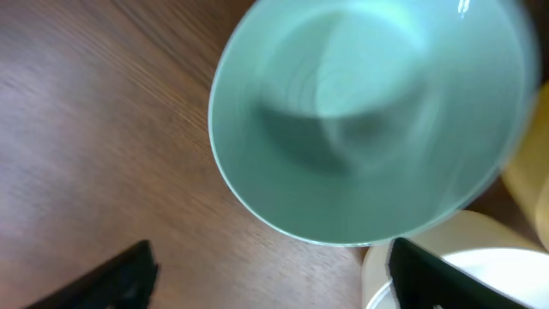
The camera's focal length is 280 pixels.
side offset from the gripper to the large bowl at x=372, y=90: right 5 centimeters
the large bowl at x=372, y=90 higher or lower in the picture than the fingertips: higher
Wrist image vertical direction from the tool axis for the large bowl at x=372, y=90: up
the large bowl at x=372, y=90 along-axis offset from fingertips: 8 centimeters
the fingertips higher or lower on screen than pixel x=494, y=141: lower
